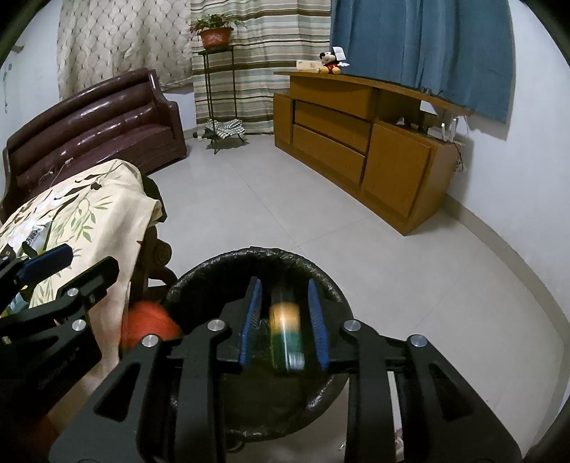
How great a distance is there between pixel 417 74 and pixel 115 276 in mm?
1634

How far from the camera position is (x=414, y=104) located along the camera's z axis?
36.62 inches

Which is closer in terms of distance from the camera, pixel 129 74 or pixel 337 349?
pixel 337 349

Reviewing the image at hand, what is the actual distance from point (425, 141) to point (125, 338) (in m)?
1.029

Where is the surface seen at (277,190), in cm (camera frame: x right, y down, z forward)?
(-4.8, -23.8, 131.7)

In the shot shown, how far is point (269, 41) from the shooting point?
4.705ft

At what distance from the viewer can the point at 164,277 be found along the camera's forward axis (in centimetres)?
65.1

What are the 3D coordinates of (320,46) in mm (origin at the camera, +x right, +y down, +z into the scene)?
(310, -1634, 1430)

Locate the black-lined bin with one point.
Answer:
(321,281)

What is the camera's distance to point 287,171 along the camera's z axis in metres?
1.503

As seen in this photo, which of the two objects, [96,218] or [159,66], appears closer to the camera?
[96,218]

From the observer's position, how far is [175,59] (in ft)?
5.009

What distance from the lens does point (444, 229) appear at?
3.436 ft

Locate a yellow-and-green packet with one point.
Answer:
(287, 335)

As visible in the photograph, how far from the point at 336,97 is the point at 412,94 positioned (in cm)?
43.8

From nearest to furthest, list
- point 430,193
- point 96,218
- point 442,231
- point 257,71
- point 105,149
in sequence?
1. point 96,218
2. point 430,193
3. point 442,231
4. point 105,149
5. point 257,71

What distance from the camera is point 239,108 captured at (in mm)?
1837

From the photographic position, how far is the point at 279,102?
1473mm

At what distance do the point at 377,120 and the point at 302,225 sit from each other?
64.0 cm
